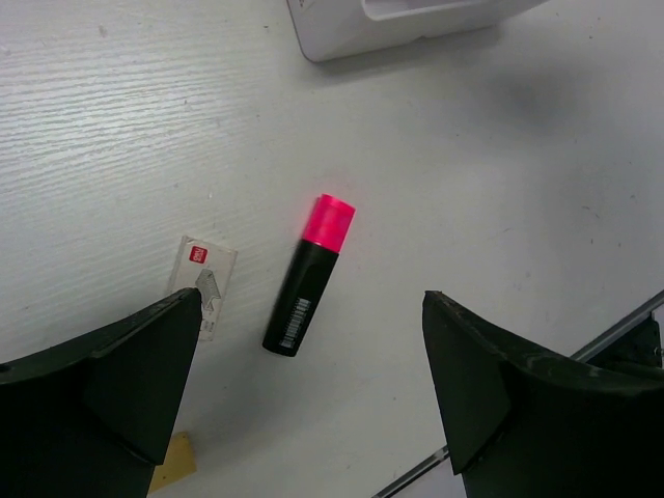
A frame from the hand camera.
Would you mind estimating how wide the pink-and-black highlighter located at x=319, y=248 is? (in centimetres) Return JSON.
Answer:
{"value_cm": 2.5}
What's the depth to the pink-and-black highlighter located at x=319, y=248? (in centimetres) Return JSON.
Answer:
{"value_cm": 25.7}
